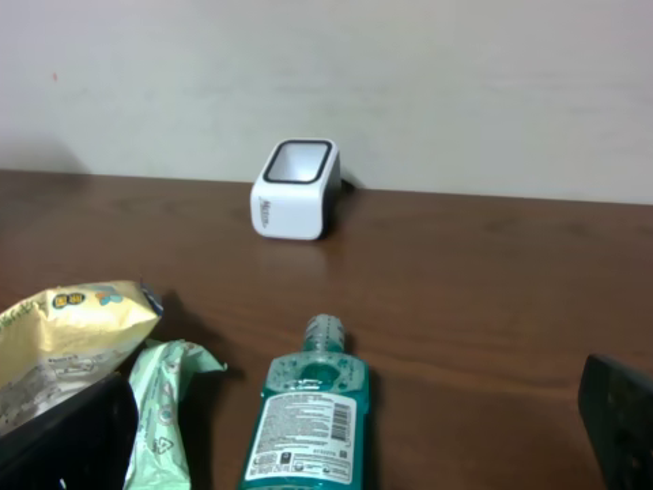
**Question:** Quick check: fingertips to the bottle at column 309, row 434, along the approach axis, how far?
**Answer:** Around 11 cm to go.

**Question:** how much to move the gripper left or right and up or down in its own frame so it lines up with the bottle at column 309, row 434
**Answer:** Shift 2 cm to the left and 13 cm down.

